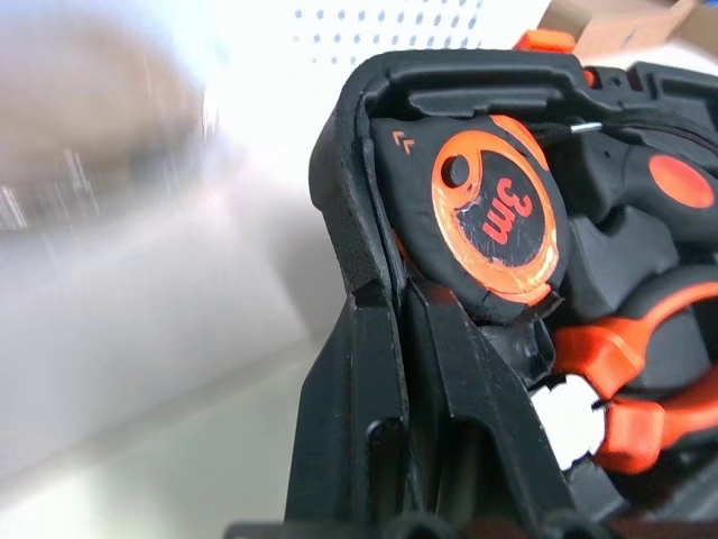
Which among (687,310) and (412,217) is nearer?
(412,217)

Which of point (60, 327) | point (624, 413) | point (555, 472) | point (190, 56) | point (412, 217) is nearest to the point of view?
point (555, 472)

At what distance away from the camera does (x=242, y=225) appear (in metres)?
0.229

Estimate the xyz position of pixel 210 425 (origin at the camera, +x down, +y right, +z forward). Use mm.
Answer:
(54, -52, 153)

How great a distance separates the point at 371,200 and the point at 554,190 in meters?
0.058

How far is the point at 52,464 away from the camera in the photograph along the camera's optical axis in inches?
5.47

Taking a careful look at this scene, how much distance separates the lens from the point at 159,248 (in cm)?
20.8

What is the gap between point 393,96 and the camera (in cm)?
10.9

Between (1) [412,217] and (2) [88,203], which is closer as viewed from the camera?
(1) [412,217]

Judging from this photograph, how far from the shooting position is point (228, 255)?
212 mm

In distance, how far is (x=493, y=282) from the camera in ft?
0.339

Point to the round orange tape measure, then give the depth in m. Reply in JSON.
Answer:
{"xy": [494, 219], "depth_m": 0.108}

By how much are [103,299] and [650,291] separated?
20.2cm

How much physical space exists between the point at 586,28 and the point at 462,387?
52.1cm

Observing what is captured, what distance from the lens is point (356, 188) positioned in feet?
0.315

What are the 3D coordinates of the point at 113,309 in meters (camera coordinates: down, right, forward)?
(0.017, -0.101, 0.182)

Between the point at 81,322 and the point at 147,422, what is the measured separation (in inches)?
2.18

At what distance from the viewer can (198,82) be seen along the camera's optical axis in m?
0.248
